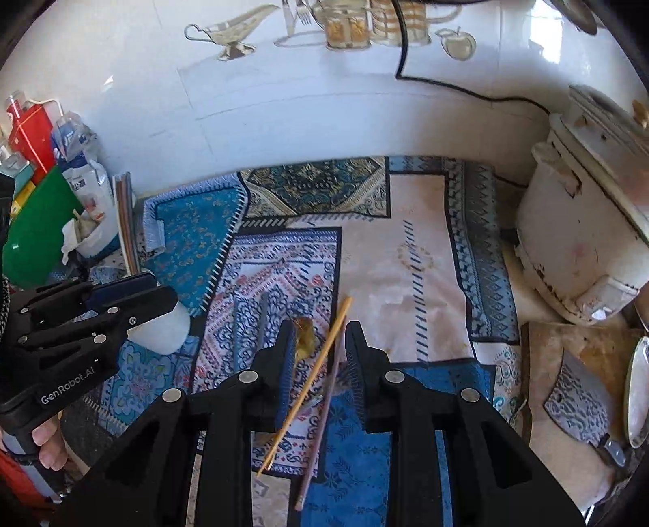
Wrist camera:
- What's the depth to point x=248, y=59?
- 9.3 in.
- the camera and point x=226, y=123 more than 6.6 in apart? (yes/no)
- yes
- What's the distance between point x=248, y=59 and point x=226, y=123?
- Roughly 4.4 in.
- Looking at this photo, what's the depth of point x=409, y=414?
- It's roughly 2.3 in from the lens.
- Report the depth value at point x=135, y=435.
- Approximately 1.7 in.
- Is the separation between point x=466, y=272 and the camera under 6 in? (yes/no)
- no
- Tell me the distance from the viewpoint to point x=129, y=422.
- Its depth is about 9.1 in.
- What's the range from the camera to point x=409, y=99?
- Roughly 10.3 in from the viewpoint.
